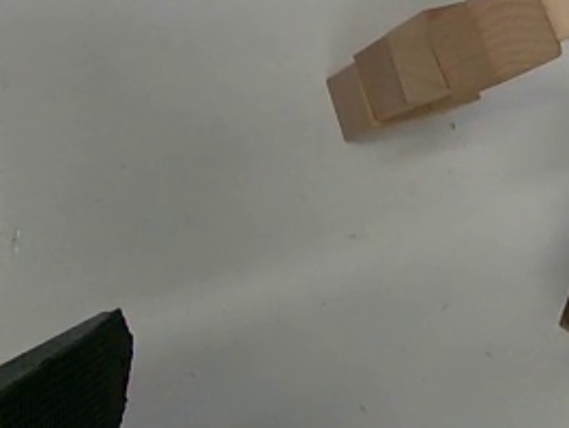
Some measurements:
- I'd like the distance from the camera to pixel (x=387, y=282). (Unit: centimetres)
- ~38.7 centimetres
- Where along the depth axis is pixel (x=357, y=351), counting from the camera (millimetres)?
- ~378 millimetres
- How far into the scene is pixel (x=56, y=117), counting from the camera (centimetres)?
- ~34.3 centimetres
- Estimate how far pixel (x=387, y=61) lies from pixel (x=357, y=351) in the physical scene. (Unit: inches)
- ~5.1 inches
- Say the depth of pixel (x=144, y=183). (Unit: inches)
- ~13.9 inches
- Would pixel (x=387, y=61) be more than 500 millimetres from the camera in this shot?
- no
